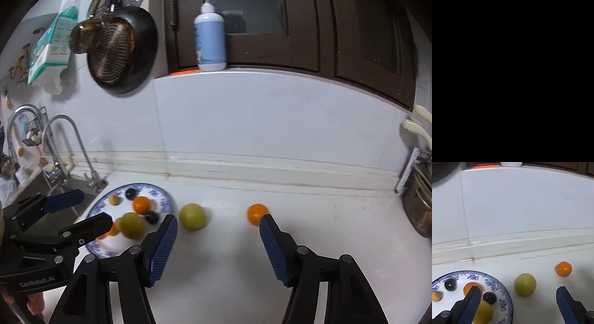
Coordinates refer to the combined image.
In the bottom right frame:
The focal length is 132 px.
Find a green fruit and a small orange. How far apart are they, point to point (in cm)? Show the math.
Green fruit: at (525, 284), depth ≈ 26.4 cm
Small orange: at (563, 268), depth ≈ 31.6 cm
Offset across the image ≈ 10.2 cm
Depth offset = 31.6 − 26.4 = 5.2 cm
Total distance = √(offset across the image² + depth offset²) = √(10.2² + 5.2²) = 11.4 cm
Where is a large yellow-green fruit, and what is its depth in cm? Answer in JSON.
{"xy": [484, 312], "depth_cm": 20.4}
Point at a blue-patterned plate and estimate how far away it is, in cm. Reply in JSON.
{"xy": [507, 307], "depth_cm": 24.5}
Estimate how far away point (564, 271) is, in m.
0.315
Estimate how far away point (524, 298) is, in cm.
27.6
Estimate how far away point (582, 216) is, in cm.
40.7
